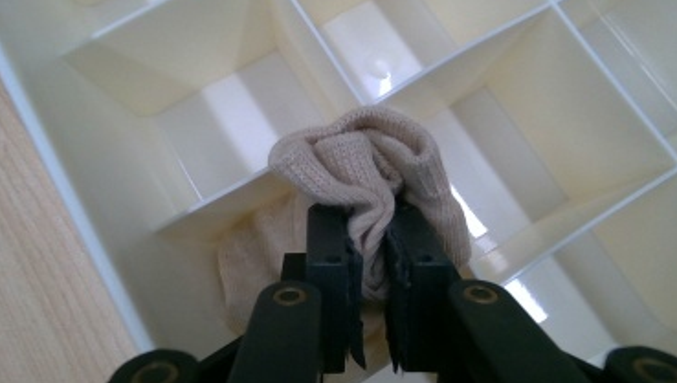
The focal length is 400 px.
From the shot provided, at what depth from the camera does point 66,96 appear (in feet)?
0.31

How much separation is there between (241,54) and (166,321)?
10.8 cm

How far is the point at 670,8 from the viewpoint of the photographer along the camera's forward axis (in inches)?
5.80

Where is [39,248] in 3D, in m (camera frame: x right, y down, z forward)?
(-0.112, 0.021, 0.144)

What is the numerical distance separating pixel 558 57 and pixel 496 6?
0.03m

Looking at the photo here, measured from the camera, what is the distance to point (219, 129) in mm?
155

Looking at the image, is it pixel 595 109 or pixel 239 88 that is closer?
pixel 595 109

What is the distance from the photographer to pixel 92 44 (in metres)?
0.11

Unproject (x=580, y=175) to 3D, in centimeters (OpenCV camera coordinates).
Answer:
(8.4, -0.6, 14.1)

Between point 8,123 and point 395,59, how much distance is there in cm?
15.7

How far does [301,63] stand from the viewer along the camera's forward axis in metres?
0.14

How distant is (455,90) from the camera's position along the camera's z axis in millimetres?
146

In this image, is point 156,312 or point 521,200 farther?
point 521,200

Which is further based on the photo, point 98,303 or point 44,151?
point 98,303

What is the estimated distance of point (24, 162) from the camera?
0.15 m

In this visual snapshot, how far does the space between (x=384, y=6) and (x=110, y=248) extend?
143mm

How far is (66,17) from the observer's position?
0.14 m

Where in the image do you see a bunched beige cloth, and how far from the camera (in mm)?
(369,167), 87 mm
